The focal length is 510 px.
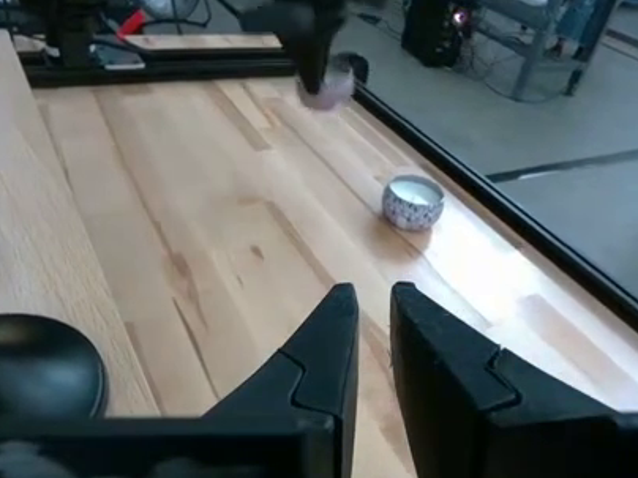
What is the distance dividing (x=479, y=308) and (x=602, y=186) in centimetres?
251.9

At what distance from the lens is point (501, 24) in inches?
140.51

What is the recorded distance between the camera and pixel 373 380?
0.372 meters

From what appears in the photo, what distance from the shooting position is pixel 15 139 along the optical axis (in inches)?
10.94

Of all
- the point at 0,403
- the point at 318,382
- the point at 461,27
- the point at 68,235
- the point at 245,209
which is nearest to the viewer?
the point at 318,382

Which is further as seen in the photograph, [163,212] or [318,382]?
[163,212]

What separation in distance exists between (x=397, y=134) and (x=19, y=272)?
0.556 m

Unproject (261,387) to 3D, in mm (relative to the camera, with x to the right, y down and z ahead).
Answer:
(-7, 19, 65)

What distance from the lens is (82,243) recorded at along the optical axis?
22.3 centimetres

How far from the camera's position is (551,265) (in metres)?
0.513

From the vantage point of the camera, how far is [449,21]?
338.7 cm

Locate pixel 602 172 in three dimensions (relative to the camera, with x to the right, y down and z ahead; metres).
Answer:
(1.516, -0.355, 2.686)

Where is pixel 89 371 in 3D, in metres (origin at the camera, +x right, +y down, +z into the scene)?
(-0.072, 0.042, 0.165)

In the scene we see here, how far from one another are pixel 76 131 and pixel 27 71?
12.7 centimetres

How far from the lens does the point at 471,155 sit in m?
2.564

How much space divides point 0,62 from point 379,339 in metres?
0.331

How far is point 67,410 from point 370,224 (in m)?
0.396

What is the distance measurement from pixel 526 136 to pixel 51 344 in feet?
9.951

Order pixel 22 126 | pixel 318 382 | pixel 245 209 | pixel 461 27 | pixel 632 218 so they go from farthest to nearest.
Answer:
pixel 461 27 > pixel 632 218 > pixel 245 209 > pixel 22 126 > pixel 318 382

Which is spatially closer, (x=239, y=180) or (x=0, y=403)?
(x=0, y=403)

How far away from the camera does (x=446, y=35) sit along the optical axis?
343.1cm

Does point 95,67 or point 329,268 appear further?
point 95,67

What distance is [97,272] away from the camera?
0.212 m
